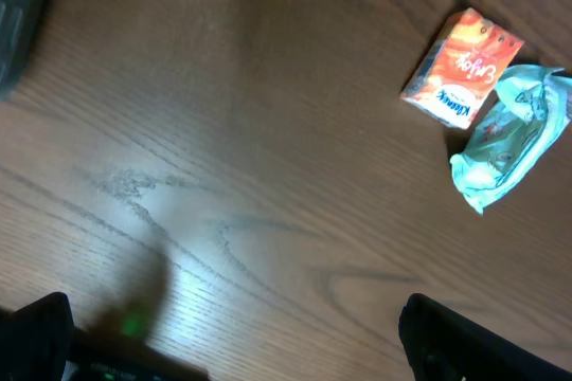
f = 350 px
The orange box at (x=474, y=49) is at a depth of 9.9 in.
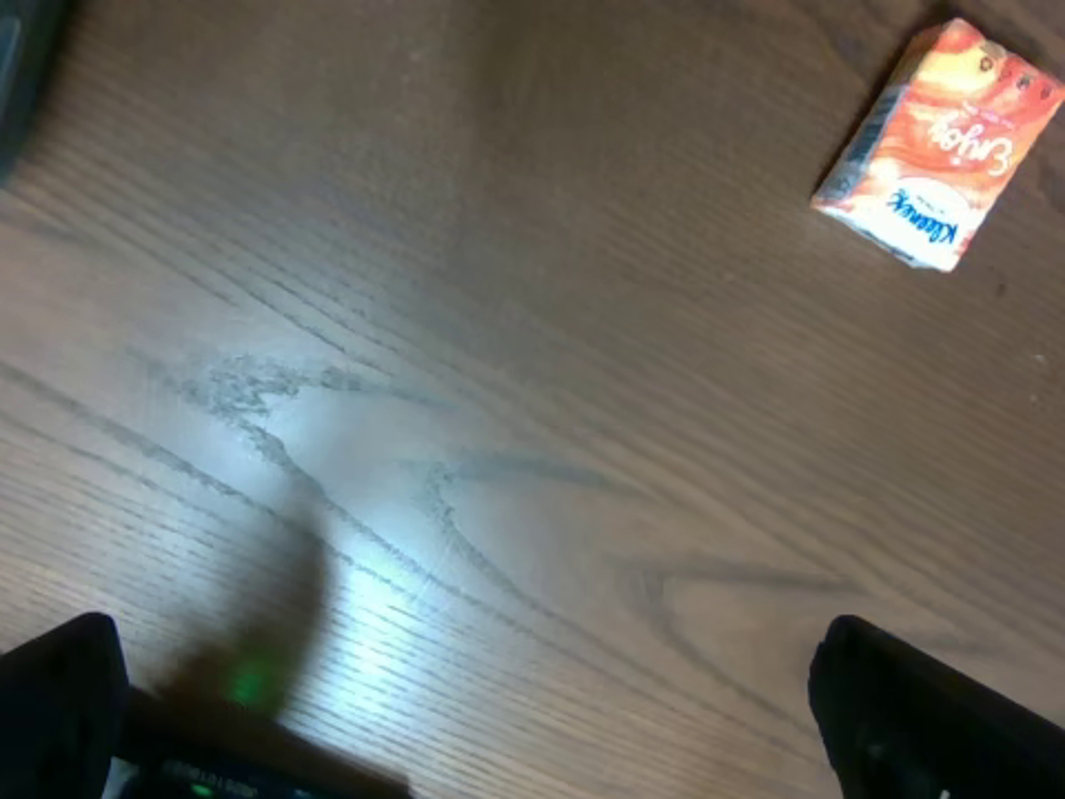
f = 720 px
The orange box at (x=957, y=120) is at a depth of 10.0 in.
